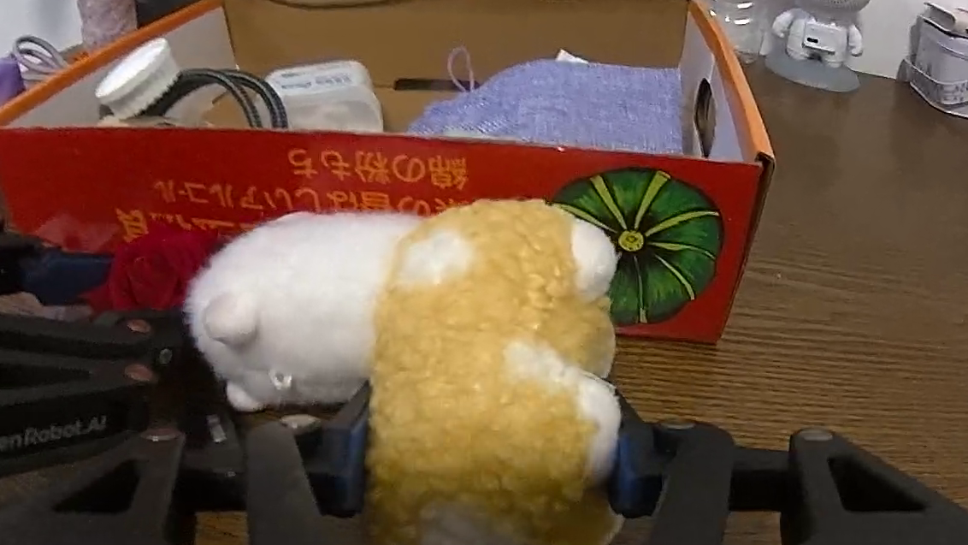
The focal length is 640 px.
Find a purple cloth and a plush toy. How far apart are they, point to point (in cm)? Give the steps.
Purple cloth: pixel (611, 107), depth ≈ 29.4 cm
Plush toy: pixel (474, 316), depth ≈ 12.4 cm
Offset in the image plane ≈ 10.0 cm
Depth offset = 29.4 - 12.4 = 17.0 cm
Distance = √(offset in the image plane² + depth offset²) = √(10.0² + 17.0²) = 19.7 cm
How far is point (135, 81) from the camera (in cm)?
23.5
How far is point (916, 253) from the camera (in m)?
0.251
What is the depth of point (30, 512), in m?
0.057
